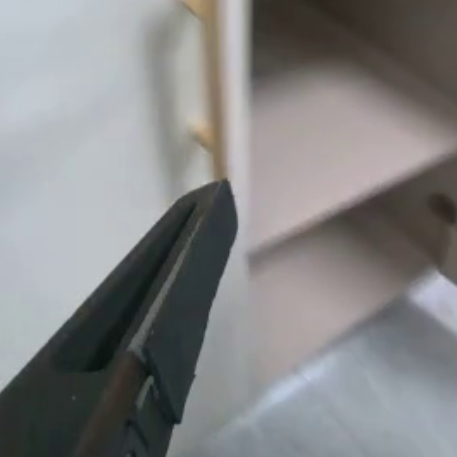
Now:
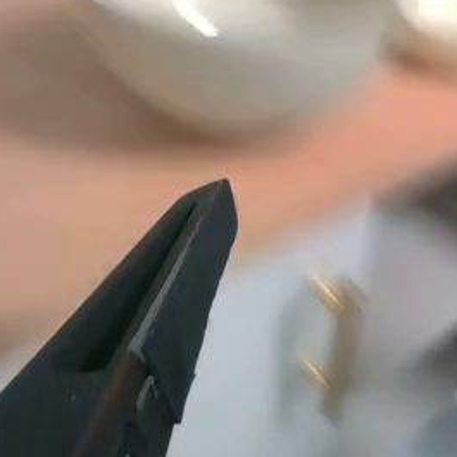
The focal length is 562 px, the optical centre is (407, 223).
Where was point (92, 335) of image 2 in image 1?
on the gripper
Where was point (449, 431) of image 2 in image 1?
[402, 321]
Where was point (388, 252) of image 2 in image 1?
[327, 108]
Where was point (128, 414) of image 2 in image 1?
on the gripper
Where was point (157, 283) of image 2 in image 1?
on the gripper
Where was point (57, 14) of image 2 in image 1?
out of view
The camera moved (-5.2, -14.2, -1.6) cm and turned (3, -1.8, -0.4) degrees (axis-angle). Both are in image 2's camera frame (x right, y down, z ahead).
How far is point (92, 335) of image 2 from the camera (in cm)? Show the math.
Same point in image 1: it moves with the camera, so can't triangulate
Depth ≈ 8.3 cm
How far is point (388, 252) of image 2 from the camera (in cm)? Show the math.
Same point in image 1: (327, 108)
Lens distortion: small
Corrected for the turn = (327, 108) rotated by (-3, 1.8, 0.4) degrees = (346, 138)
Shift in y = 138 − 252 = -114 px
Pixels from centre = 138 − 223 = -85 px
Depth = (focal length × move down − pixels from centre × move ahead) ÷ shift = (562 × (-14.2) − (-85) × (-1.6)) ÷ (-114) = (-7980.4 − 136) ÷ (-114) = -8116.4 ÷ (-114) = 71.2 cm
